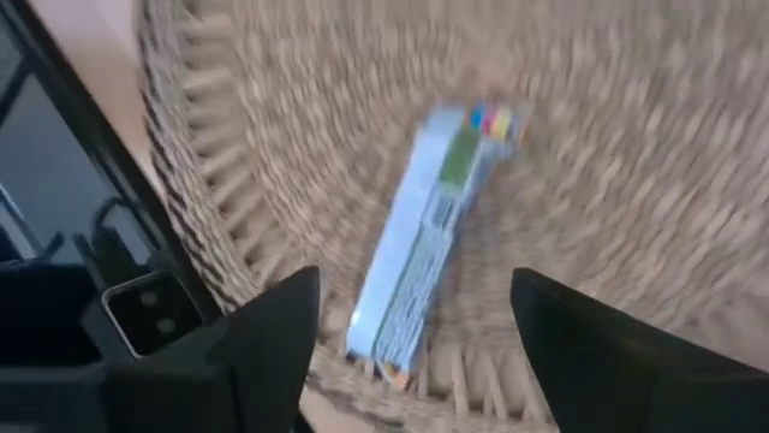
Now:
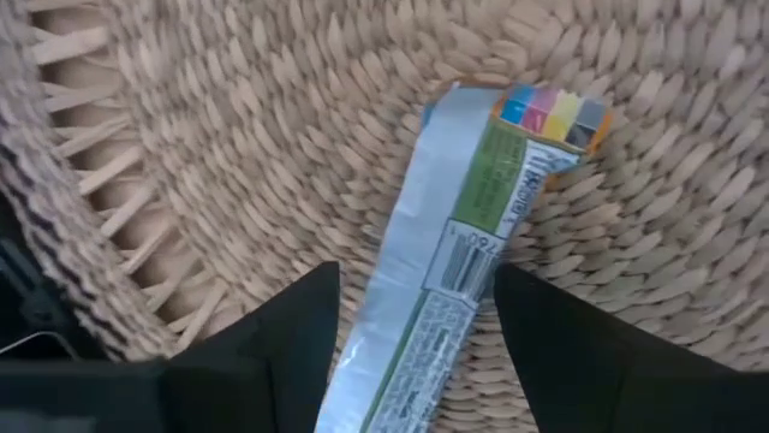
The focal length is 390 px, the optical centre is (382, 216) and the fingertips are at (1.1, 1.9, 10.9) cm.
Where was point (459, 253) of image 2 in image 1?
[442, 203]
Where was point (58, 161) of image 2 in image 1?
[190, 153]
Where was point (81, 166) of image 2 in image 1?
[204, 156]
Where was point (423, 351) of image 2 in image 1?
[421, 270]
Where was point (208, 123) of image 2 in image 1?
[291, 128]
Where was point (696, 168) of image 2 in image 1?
[588, 159]
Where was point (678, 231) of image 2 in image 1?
[580, 199]
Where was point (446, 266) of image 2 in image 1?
[434, 211]
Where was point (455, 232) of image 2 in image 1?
[440, 190]
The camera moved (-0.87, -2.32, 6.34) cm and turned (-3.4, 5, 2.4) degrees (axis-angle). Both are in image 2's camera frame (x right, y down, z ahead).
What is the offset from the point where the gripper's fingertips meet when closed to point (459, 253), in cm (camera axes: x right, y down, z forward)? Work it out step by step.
Same point in image 1: (442, 203)
Lens distortion: small
Corrected for the turn = (442, 203) rotated by (3.4, -5, -2.4) degrees = (407, 178)
Parallax in y = 178 − 253 = -75 px
Pixels from centre = 178 − 216 = -38 px
Depth = (focal length × move down − pixels from centre × move ahead) / parallax = (390 × (-2.32) − (-38) × 6.34) / (-75) = (-904.8 − (-240.92)) / (-75) = -663.88 / (-75) = 8.9 cm
Right of the camera = (x − centre x) × depth / focal length = (459 − 382) × 8.9 / 390 = 1.8 cm
Down from the camera = (y − centre y) × depth / focal length = (253 − 216) × 8.9 / 390 = 0.8 cm
From the fingertips = (right, down, depth) − fingertips = (1.8, 0.8, 8.9) − (1.1, 1.9, 10.9) = (0.7, -1.1, -2.0) cm
Between the fingers? maybe
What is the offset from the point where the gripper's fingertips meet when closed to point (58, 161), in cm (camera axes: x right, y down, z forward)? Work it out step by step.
Same point in image 1: (190, 153)
Lens distortion: small
Corrected for the turn = (190, 153) rotated by (3.4, -5, -2.4) degrees = (140, 135)
Parallax in x = 140 − 58 = 82 px
Pixels from centre = 140 − 382 = -242 px
Depth = (focal length × move right − pixels from centre × move ahead) / parallax = (390 × (-0.87) − (-242) × 6.34) / 82 = (-339.3 − (-1534.28)) / 82 = 1194.98 / 82 = 14.6 cm
Right of the camera ≈ -12.3 cm
Down from the camera ≈ -2.0 cm
From the fingertips = (right, down, depth) − fingertips = (-12.3, -2.0, 14.6) − (1.1, 1.9, 10.9) = (-13.4, -3.9, 3.7) cm
Between the fingers? no
